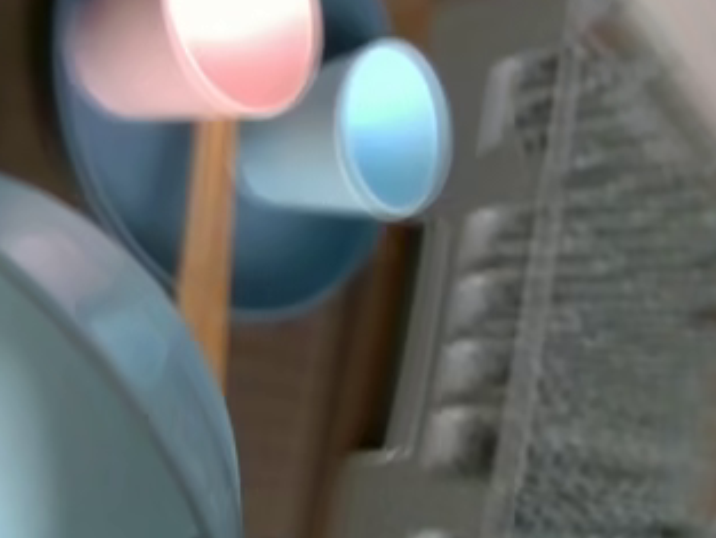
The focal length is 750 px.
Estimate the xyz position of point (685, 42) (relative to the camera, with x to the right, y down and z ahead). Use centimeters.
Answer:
(31.8, -22.3, 81.7)

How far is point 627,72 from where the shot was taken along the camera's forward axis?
0.549 m

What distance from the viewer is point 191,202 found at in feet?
0.983

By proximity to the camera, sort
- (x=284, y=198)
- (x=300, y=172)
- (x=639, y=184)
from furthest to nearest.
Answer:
1. (x=639, y=184)
2. (x=284, y=198)
3. (x=300, y=172)

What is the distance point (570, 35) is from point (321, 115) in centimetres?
21.1

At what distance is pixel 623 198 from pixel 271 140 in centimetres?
34.4

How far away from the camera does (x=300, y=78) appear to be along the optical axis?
29.0cm

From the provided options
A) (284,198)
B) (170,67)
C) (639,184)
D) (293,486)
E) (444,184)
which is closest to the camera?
(170,67)

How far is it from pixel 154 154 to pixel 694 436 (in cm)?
65.2

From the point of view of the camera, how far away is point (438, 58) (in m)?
0.507

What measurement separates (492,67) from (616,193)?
15.9 cm

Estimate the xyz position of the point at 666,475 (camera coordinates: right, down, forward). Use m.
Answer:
(0.297, 0.203, 0.775)

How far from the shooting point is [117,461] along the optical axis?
12.1 cm

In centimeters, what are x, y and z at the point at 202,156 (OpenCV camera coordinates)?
(-6.7, -4.8, 31.2)

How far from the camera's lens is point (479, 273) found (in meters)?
0.450

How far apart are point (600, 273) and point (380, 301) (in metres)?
0.205

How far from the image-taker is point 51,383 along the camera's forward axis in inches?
4.68

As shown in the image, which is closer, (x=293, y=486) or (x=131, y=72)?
(x=131, y=72)

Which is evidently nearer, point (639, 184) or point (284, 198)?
point (284, 198)

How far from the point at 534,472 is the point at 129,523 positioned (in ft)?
1.703

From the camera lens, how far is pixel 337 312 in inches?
17.59

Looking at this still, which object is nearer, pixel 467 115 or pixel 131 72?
pixel 131 72

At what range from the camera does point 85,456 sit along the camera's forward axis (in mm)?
122
